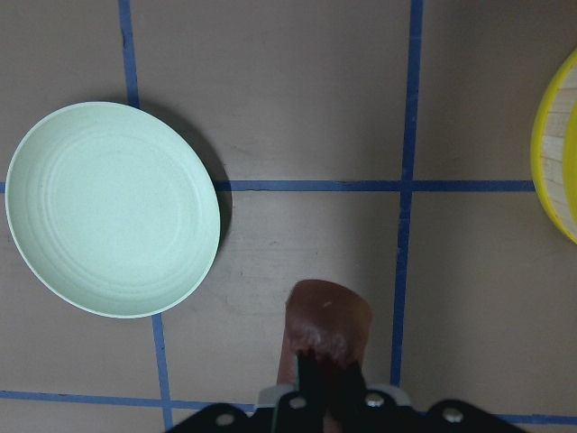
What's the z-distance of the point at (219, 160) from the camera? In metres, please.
0.378 metres

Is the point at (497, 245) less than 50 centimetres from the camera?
yes

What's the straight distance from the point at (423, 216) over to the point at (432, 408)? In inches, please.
11.1 inches

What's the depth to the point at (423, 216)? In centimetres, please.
37.5 centimetres

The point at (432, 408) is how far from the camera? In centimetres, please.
10.9 centimetres

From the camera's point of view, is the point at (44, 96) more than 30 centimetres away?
yes

